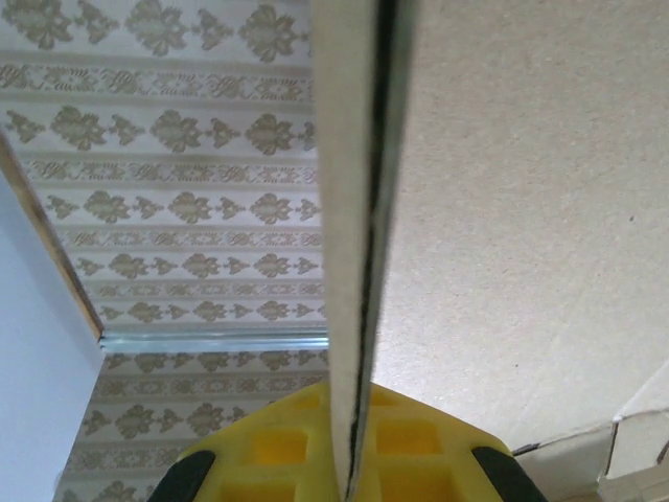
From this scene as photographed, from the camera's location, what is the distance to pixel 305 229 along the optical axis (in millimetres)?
749

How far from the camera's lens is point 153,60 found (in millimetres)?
524

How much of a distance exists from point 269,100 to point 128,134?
213 mm

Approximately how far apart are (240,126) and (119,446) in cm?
63.1

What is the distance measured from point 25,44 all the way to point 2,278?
0.628m

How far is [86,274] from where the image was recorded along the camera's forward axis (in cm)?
77.2

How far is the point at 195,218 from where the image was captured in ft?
2.321

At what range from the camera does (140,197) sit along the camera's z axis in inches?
26.20

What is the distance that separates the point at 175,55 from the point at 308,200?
293mm

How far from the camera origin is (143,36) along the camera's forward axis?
50.3cm

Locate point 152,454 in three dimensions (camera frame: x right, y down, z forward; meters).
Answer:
(-0.346, 0.380, 0.754)

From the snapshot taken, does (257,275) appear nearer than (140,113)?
No

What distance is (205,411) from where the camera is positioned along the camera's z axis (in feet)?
2.698

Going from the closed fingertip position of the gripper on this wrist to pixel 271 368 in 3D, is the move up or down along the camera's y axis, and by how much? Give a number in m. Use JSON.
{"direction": "down", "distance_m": 0.226}

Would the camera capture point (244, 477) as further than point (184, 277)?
No

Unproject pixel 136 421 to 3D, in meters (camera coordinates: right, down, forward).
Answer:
(-0.394, 0.335, 0.792)

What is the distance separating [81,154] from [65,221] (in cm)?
14.6

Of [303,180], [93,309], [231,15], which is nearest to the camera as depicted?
[231,15]

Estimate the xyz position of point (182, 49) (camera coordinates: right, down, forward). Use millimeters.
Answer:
(-199, -257, 518)

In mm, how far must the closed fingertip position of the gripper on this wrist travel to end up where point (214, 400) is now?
837

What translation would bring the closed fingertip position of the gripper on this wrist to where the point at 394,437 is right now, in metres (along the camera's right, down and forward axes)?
(0.009, -0.002, -0.021)

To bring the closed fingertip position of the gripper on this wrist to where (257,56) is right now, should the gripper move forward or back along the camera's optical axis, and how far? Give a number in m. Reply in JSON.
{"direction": "forward", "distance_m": 0.441}

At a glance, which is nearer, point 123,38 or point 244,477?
point 244,477

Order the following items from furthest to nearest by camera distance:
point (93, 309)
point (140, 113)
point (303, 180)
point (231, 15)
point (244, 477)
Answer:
1. point (93, 309)
2. point (303, 180)
3. point (140, 113)
4. point (231, 15)
5. point (244, 477)

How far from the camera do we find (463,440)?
2.59 inches

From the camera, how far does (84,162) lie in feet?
2.015

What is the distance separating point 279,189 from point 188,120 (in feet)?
0.577
